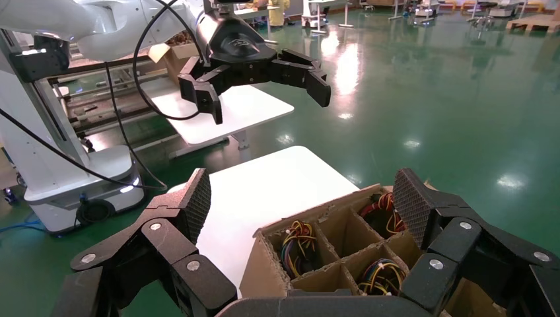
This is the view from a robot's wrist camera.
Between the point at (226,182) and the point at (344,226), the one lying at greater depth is the point at (226,182).
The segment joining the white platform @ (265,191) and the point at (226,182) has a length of 15 cm.
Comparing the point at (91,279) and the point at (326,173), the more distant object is the point at (326,173).
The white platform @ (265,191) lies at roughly 95 cm from the camera.
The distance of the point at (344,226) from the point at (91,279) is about 50 cm.
